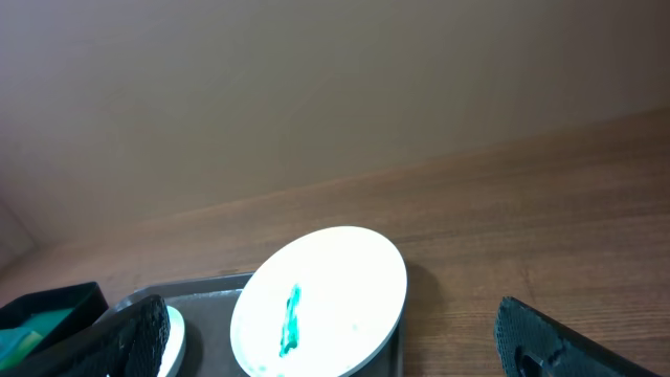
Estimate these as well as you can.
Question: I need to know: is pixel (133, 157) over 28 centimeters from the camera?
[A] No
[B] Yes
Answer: B

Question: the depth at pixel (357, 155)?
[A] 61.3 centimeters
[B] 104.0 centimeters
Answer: A

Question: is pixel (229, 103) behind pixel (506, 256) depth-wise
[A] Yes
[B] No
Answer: A

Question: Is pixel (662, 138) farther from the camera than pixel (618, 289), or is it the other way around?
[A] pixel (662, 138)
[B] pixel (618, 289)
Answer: A

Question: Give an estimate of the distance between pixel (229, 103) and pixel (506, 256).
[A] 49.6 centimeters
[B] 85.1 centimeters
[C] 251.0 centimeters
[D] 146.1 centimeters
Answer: A

